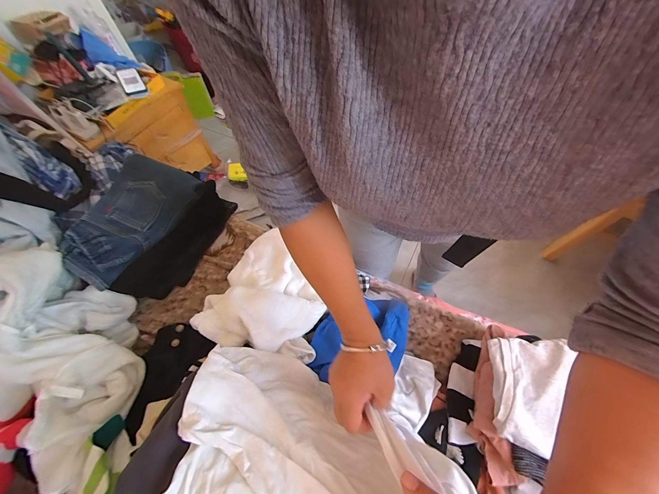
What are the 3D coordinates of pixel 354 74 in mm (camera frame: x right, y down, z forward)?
(15, -106, 175)

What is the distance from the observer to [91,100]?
1.032 m

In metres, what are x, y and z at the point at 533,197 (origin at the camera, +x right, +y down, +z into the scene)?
(0.145, -0.035, 0.203)

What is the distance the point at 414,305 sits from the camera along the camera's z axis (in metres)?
0.676

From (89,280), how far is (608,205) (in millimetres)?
786

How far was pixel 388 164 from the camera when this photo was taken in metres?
0.229

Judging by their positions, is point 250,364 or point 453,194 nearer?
point 453,194

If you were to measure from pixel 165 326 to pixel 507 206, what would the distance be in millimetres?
731

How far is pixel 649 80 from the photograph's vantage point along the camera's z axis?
0.136 meters

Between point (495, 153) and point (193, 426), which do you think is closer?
point (495, 153)

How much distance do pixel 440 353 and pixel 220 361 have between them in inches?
18.13

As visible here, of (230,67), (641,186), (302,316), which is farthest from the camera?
(302,316)

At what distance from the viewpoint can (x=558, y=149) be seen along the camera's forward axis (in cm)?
17.4

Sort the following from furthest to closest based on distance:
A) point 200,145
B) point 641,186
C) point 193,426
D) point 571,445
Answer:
point 200,145 → point 193,426 → point 571,445 → point 641,186

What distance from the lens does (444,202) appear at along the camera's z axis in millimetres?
240

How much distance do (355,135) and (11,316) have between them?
0.668 meters

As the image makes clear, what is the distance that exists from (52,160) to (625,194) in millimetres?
1090

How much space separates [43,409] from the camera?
1.524 feet

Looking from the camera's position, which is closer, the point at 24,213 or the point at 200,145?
the point at 24,213

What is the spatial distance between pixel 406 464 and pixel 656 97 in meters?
0.351

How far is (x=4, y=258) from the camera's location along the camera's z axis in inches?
21.04

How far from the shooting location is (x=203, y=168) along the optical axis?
1511 mm

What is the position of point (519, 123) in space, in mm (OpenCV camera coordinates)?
(114, -74, 171)
